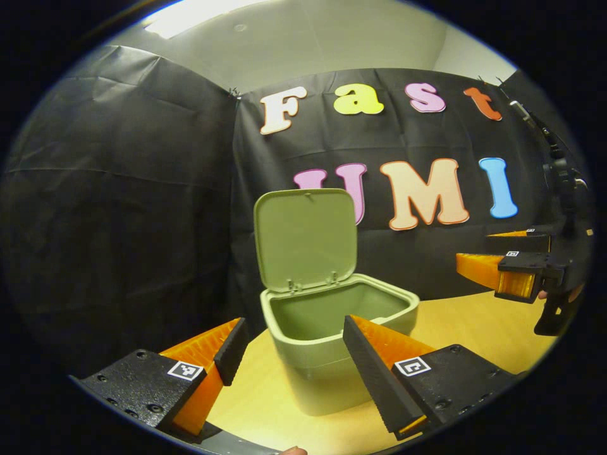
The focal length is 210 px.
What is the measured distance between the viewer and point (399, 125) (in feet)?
2.385

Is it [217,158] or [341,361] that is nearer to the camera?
[341,361]

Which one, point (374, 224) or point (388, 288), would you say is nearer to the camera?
point (388, 288)

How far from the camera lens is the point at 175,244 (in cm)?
65.0

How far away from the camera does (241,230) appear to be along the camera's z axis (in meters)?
1.032

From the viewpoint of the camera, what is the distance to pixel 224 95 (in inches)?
35.37

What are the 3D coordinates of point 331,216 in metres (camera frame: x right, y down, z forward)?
(0.053, -0.024, 0.382)

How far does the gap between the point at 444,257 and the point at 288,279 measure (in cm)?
69.7

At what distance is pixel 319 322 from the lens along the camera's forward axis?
401 millimetres

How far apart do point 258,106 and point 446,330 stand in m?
1.510

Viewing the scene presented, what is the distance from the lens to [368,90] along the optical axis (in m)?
0.762

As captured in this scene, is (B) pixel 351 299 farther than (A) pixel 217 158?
No

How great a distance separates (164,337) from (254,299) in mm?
597

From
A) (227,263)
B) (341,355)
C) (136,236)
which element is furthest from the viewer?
(227,263)

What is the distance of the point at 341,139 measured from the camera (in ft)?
2.710

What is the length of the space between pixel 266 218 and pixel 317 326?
294mm

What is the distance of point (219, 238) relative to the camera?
36.64 inches

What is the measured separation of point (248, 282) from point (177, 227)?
0.550 meters

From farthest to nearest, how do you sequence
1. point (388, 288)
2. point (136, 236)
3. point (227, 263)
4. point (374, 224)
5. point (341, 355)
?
point (227, 263)
point (374, 224)
point (136, 236)
point (388, 288)
point (341, 355)

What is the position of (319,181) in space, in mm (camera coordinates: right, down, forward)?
(73, -230, 864)

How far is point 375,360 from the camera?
0.075 metres

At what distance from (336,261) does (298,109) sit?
95.3 centimetres

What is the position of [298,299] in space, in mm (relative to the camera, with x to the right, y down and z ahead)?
(-8, 162, 375)
